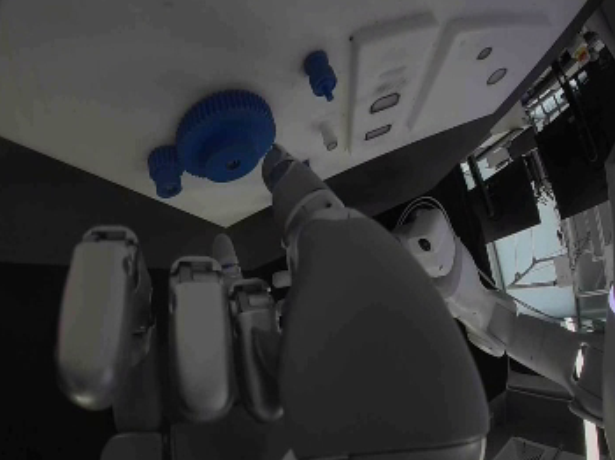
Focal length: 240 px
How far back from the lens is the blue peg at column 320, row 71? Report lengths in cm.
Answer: 10.7 centimeters.
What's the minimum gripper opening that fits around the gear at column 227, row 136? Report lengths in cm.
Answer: 5.6 centimeters.
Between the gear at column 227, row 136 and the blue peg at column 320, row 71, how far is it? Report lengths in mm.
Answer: 56 millimeters.
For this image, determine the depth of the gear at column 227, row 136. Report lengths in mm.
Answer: 119 millimeters.
